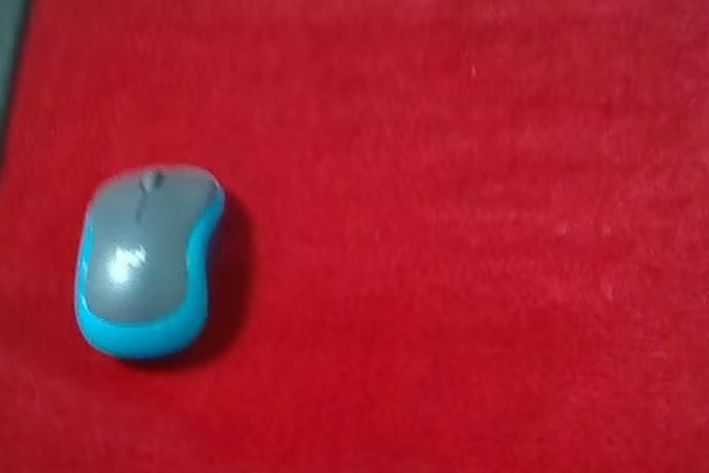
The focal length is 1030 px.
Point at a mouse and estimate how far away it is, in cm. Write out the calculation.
Position in the image: (149, 221)
Endpoints: (79, 250), (206, 269)
Size in the image = sqrt((206 - 79)^2 + (269 - 250)^2) = 128 px
Actual size: about 5.4 cm
Distance = focal length * actual size / size in the image = 1030 * 5.4 / 128 = 43.5 cm
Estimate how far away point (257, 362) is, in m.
0.427
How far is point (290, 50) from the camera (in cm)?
51.1
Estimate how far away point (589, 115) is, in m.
0.468
